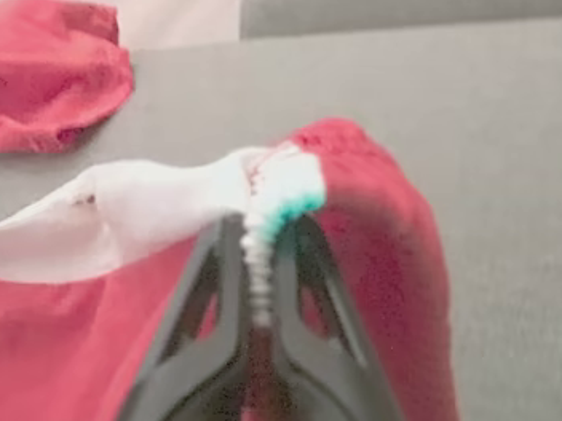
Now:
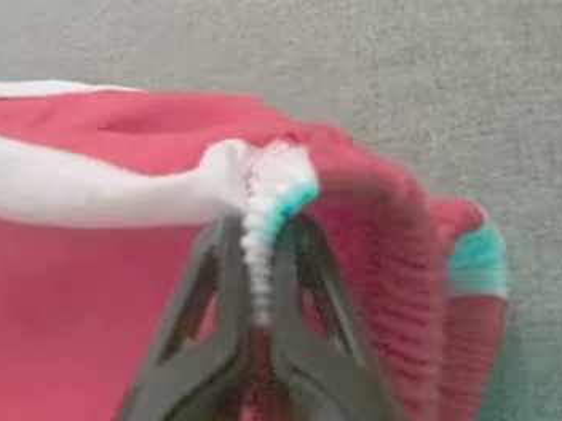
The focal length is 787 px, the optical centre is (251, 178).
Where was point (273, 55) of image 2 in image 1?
[540, 248]
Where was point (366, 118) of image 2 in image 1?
out of view
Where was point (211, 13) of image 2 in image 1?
[485, 180]
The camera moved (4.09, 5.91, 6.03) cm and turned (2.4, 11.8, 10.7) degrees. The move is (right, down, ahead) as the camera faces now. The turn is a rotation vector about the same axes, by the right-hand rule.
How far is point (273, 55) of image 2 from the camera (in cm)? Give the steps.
Match in image 1: (540, 248)
Lens distortion: small
Without the rotation = (540, 248) rotated by (-2.4, -11.8, -10.7) degrees = (379, 239)
Shift in y = 239 − 55 = 184 px
Pixels from centre = 239 − 178 = 61 px
Depth = (focal length × move down − pixels from centre × move ahead) / shift = (787 × 5.91 − 61 × 6.03) / 184 = (4651.17 − 367.83) / 184 = 4283.34 / 184 = 23.3 cm
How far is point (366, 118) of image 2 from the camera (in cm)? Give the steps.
Match in image 1: out of view, so can't triangulate
Depth ≈ 19.8 cm
